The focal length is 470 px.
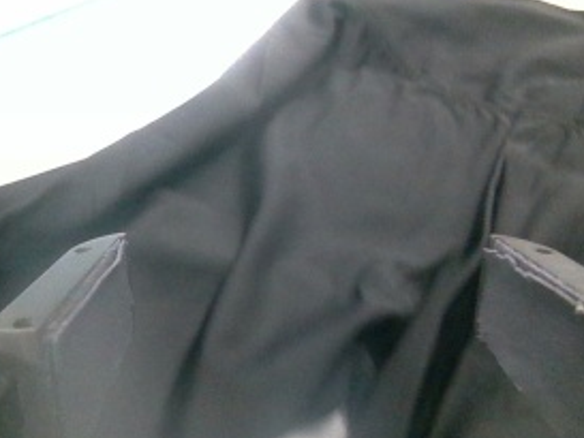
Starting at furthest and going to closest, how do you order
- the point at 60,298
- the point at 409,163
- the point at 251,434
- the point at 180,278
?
the point at 409,163, the point at 180,278, the point at 251,434, the point at 60,298

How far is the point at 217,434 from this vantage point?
13.6cm

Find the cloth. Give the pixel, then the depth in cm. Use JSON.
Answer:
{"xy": [364, 189], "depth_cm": 20.4}

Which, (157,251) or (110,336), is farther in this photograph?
(157,251)

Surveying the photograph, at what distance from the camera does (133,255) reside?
0.585 ft

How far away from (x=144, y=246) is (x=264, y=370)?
0.229 ft

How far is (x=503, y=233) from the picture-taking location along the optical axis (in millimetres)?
189

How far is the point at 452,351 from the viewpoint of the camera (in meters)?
0.16

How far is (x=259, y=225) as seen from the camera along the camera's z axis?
0.19 m

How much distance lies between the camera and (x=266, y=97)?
0.806 feet

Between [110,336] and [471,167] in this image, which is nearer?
[110,336]

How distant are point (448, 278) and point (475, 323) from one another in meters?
0.02

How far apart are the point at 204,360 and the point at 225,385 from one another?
0.01m

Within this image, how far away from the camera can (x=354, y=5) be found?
0.31m

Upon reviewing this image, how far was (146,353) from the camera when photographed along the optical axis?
5.98 inches

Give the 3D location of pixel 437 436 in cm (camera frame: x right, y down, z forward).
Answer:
(4.3, 6.4, 13.8)

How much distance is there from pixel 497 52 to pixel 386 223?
0.502ft

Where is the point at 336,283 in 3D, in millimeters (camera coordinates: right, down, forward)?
(16, 24, 172)
